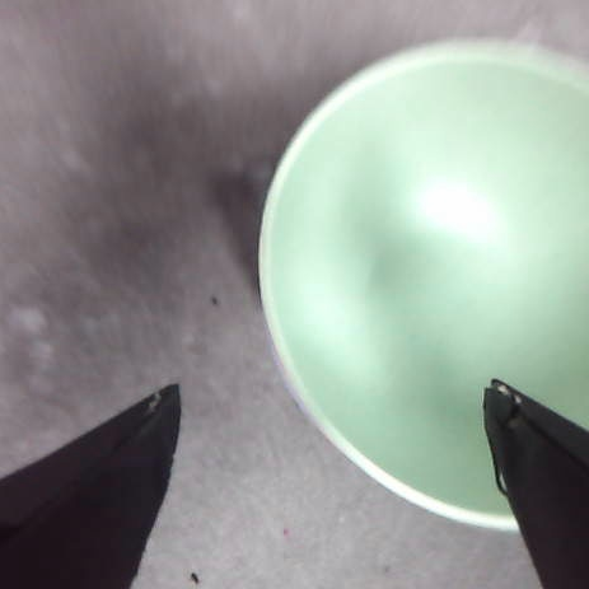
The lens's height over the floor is 276 mm.
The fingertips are 141 mm off the floor.
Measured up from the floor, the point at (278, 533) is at 0 mm.
